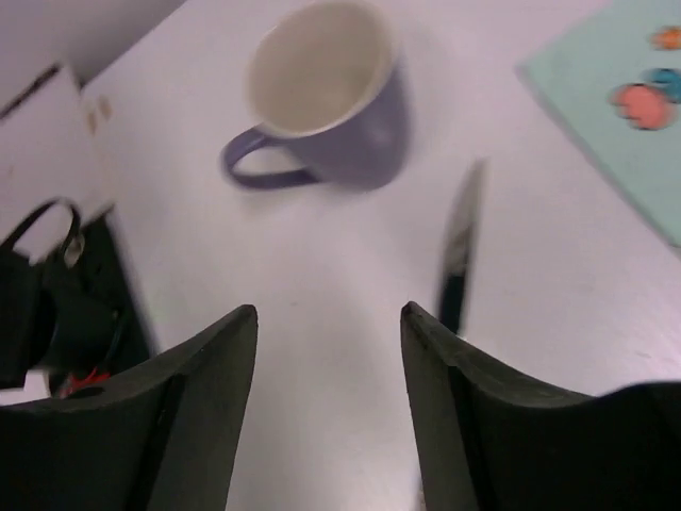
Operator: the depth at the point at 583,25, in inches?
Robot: 10.5
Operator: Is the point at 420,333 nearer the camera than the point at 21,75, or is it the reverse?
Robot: point at 420,333
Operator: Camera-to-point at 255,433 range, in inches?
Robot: 11.1
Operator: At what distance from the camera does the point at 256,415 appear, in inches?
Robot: 11.2
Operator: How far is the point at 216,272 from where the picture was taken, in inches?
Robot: 12.7
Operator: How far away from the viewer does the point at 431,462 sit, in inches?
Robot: 3.9
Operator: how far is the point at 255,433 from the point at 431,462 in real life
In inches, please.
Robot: 8.3
